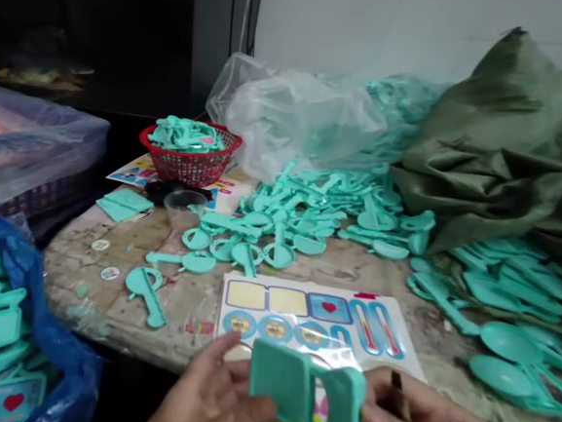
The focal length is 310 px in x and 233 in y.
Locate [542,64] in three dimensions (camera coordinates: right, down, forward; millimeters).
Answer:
(524, -410, 743)

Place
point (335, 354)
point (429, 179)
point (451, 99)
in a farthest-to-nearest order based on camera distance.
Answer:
point (451, 99)
point (429, 179)
point (335, 354)

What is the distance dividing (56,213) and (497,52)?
120.6 cm

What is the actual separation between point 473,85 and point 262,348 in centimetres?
83.0

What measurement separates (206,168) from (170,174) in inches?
2.75

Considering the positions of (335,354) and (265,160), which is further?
(265,160)

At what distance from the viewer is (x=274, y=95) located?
0.518m

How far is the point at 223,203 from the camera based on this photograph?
55.3cm

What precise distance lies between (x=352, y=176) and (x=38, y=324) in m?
0.584

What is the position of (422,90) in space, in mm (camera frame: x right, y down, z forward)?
(362, -425, 879)

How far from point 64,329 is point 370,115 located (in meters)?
0.684

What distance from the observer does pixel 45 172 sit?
489mm

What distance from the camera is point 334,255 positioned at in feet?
1.692

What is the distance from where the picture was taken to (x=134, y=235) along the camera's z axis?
17.74 inches

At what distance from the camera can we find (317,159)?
0.725 meters

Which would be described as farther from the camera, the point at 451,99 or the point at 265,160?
the point at 451,99

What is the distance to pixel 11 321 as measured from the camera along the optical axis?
0.297 meters

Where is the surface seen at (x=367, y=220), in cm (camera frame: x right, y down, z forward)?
(13.3, 1.6, 57.0)

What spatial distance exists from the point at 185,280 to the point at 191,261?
36mm

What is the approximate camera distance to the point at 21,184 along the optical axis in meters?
0.439

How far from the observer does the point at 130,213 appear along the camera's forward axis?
1.594ft

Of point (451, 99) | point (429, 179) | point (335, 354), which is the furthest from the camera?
point (451, 99)
